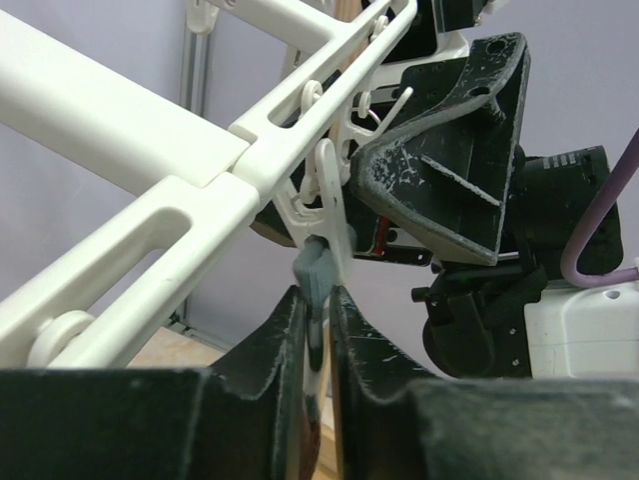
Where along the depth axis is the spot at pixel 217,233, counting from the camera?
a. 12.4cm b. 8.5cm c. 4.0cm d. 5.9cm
b. 8.5cm
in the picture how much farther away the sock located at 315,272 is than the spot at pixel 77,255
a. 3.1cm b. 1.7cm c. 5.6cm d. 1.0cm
c. 5.6cm
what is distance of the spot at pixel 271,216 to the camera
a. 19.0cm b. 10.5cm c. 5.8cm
a. 19.0cm
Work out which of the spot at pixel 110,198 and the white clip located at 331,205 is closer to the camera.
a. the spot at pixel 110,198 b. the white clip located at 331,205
b. the white clip located at 331,205
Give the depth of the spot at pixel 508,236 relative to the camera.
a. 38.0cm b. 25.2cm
b. 25.2cm
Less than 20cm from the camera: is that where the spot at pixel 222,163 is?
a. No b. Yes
b. Yes
